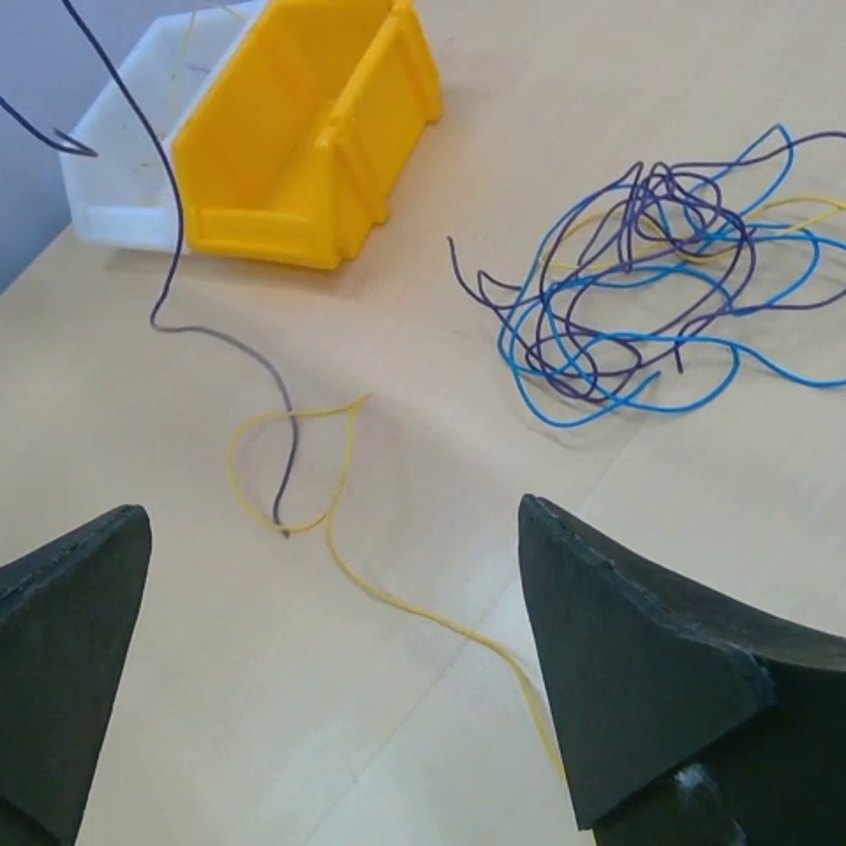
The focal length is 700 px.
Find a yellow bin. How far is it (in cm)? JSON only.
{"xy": [295, 145], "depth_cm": 49.8}
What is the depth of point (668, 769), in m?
0.08
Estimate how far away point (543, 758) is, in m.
0.25
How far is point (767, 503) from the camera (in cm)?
26.3
